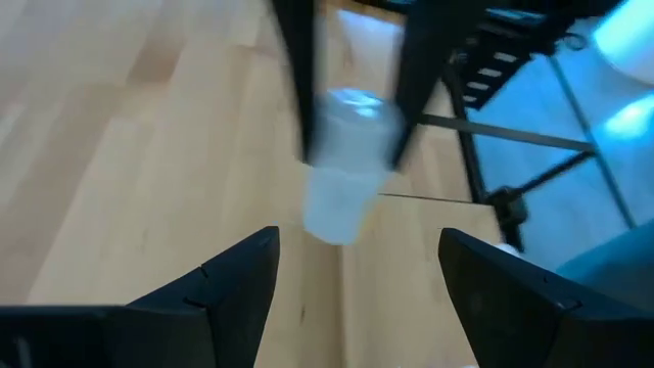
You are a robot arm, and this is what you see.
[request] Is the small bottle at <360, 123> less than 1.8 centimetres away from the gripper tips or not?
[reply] no
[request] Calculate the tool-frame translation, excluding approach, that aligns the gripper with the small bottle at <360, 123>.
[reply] right: 0.1 centimetres / up: 3.6 centimetres
